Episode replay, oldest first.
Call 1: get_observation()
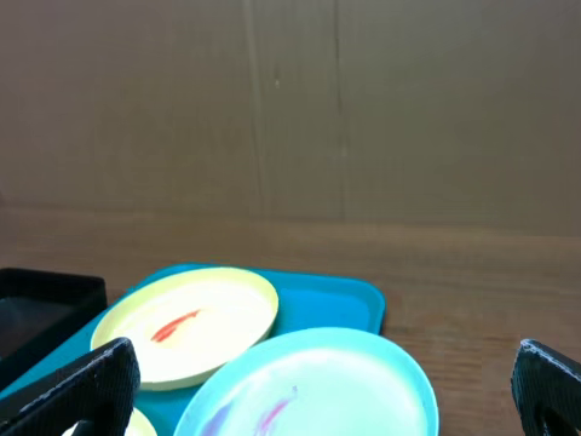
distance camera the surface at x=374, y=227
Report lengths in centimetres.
62.2 centimeters.
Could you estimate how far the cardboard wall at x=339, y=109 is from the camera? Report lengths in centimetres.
58.9 centimeters.
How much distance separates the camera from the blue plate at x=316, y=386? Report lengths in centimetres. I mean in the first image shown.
32.1 centimeters.
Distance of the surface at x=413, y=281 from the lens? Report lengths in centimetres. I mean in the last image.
46.6 centimeters.
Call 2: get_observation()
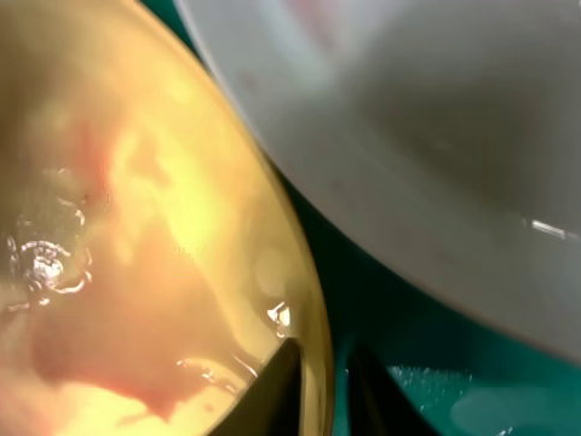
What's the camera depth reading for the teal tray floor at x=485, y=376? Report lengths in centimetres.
9.4 centimeters.
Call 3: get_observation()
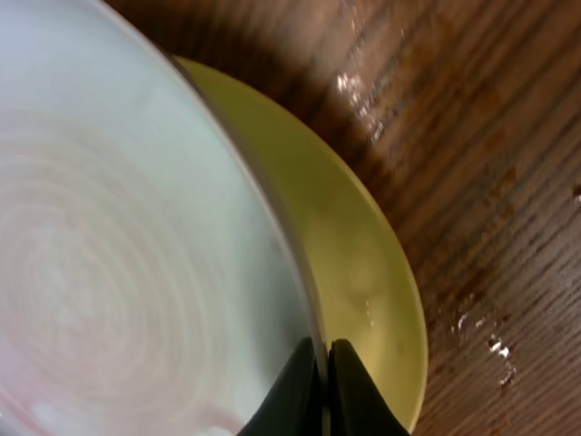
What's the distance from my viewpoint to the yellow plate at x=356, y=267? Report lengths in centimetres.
12.2 centimeters.
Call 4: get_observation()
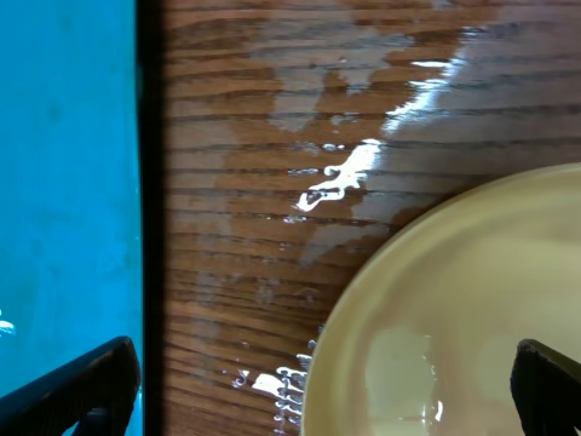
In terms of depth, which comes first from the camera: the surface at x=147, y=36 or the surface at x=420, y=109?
The surface at x=420, y=109.
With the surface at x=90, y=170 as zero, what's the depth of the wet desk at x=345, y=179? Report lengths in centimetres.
-2.9 centimeters.
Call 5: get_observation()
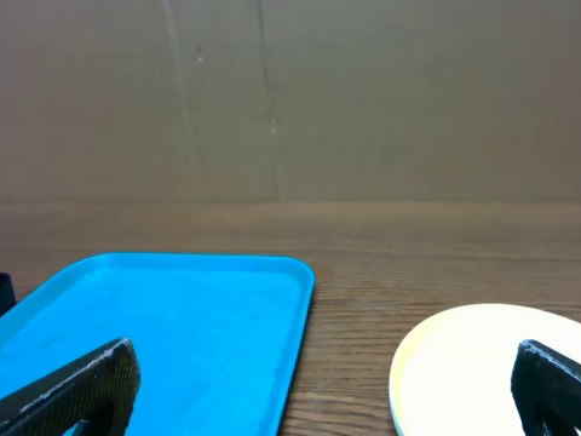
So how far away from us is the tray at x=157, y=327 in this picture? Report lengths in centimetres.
39.1 centimeters.
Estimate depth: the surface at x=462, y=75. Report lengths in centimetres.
51.8 centimeters.
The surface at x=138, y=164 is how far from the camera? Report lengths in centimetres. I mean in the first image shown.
76.8 centimeters.
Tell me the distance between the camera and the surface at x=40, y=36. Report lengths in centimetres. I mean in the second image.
10.8 centimeters.
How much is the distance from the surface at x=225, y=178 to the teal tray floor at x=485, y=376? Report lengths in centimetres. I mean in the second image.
8.1 centimeters.
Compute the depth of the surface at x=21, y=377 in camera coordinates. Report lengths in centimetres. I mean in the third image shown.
16.0 centimeters.
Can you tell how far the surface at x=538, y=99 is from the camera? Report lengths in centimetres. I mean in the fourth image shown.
12.5 centimeters.
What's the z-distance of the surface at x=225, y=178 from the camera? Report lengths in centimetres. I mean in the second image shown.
9.9 centimeters.
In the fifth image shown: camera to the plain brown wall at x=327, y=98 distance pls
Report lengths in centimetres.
57.3 centimeters.
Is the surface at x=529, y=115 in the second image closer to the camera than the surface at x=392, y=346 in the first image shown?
Yes.
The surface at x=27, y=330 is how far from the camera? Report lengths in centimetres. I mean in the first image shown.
46.6 centimeters.
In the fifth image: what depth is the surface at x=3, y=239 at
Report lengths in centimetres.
62.4 centimeters.
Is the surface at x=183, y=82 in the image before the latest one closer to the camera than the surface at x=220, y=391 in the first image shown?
Yes.
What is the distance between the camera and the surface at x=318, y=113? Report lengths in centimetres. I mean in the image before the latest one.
14.8 centimeters.
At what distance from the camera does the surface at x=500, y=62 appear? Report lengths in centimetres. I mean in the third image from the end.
9.7 centimeters.
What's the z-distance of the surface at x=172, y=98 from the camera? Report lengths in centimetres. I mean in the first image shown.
68.9 centimeters.
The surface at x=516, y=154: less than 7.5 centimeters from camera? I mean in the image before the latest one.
No.
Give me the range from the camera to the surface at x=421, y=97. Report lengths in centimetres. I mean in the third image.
10.5 centimeters.
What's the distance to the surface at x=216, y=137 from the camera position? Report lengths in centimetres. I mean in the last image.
63.7 centimeters.
